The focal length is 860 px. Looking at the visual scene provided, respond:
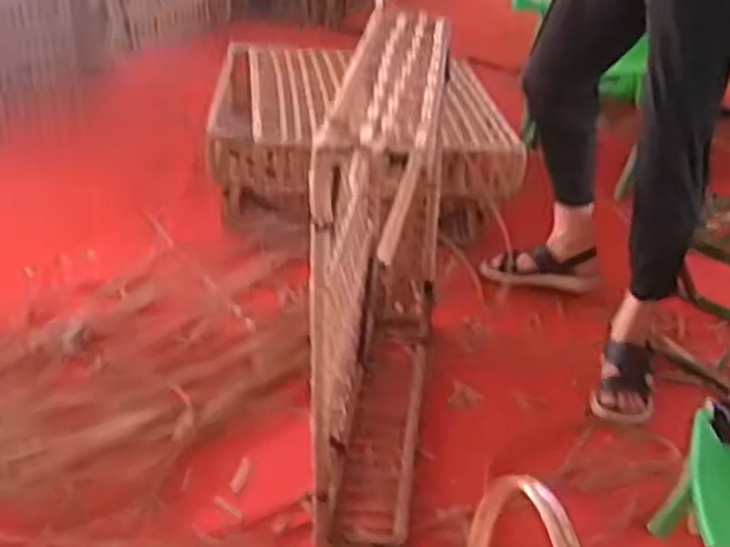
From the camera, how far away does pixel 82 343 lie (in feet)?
5.52

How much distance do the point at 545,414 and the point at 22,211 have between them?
56.38 inches

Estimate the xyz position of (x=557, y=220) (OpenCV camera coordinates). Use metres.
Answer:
(0.443, -0.122, 1.948)

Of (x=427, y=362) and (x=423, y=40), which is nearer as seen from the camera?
(x=423, y=40)

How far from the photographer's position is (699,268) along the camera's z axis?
5.761 ft

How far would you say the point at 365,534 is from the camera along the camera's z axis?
4.385ft

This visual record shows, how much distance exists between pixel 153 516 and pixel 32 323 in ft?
1.99

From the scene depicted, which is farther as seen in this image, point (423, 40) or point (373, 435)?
point (373, 435)

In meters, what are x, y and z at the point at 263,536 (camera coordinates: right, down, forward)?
(-0.152, 0.398, 1.309)

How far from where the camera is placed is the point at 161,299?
1.92 meters

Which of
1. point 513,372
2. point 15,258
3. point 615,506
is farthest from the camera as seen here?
point 15,258

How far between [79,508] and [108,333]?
46.5 centimetres

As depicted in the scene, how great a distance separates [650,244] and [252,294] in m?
0.90

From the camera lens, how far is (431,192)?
66.06 inches

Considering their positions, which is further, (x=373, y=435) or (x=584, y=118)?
(x=584, y=118)

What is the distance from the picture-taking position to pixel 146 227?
2170 mm

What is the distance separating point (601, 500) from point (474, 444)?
0.912 ft

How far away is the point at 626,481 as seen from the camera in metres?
1.47

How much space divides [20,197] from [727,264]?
1.75 metres

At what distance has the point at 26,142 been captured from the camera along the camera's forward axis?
8.745 ft

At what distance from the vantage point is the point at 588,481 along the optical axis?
1482 millimetres

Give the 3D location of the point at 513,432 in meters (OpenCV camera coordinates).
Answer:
(0.272, 0.291, 1.562)

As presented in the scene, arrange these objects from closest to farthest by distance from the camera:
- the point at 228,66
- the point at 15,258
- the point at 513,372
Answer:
1. the point at 513,372
2. the point at 15,258
3. the point at 228,66
